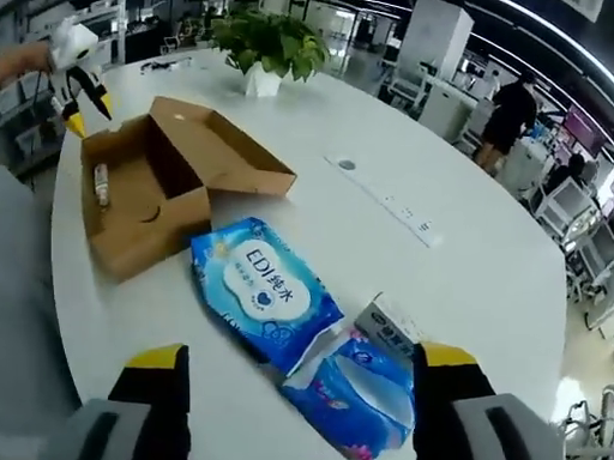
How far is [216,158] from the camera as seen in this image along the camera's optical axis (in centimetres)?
38.1

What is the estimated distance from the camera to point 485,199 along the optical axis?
1.990 feet

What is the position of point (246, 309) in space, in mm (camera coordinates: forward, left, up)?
(247, 63, -83)

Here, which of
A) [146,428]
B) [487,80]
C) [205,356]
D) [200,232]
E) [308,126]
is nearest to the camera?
[146,428]

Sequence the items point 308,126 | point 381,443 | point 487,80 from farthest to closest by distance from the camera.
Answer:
point 487,80
point 308,126
point 381,443

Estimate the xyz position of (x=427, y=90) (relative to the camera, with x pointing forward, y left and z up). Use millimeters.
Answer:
(2480, -1470, 1707)

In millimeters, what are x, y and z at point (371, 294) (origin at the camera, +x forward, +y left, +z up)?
(331, -88, -87)

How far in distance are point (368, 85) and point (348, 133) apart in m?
4.286

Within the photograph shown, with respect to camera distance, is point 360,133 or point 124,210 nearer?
point 124,210

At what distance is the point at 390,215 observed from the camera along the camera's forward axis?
0.453 m

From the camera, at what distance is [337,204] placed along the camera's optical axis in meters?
0.441

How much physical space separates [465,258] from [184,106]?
65.3 cm

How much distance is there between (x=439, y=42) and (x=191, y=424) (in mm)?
5769

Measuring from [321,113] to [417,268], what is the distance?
0.568 meters

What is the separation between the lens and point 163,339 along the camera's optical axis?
0.762 feet

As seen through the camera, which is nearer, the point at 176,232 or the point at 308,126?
the point at 176,232

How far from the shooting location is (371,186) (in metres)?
0.500

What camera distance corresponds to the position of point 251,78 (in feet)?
2.236

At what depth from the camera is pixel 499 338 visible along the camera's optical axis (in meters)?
0.307

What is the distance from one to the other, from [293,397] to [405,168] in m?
0.565

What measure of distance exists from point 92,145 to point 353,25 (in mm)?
6232

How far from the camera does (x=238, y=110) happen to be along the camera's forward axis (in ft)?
2.097

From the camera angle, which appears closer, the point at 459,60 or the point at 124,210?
the point at 124,210
